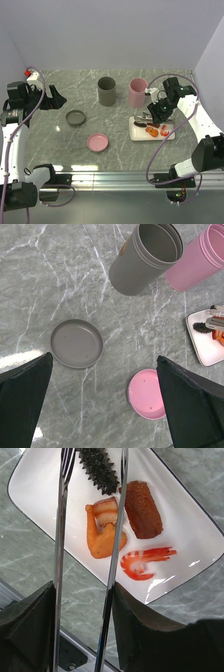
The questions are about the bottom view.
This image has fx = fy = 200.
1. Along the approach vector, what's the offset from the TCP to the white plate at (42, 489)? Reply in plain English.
14.4 centimeters forward.
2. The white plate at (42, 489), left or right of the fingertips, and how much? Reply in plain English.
Just about 5.6 centimeters to the left.
